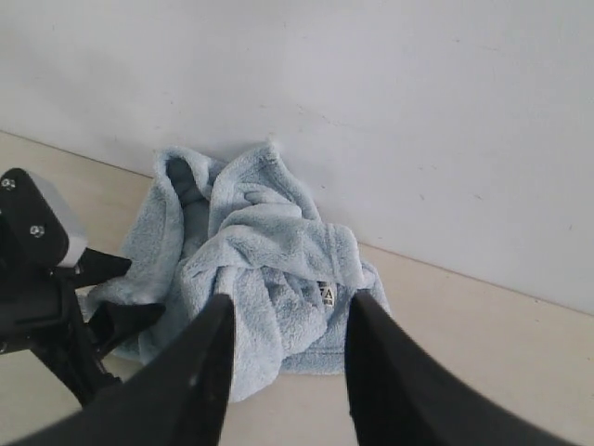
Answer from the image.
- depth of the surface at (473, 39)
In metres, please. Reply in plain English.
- Along the camera's viewing axis, the surface at (473, 39) is 0.314 m out.
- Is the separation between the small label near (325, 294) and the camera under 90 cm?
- Yes.
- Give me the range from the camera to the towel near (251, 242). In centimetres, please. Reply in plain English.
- Looking through the camera, the towel near (251, 242) is about 36.7 cm away.
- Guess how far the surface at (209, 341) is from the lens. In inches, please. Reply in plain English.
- The camera sees the surface at (209, 341) at a depth of 3.5 in.
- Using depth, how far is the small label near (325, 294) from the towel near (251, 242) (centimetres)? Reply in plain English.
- distance from the small label near (325, 294) to the towel near (251, 242) is roughly 9.8 cm
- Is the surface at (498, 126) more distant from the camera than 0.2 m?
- Yes.
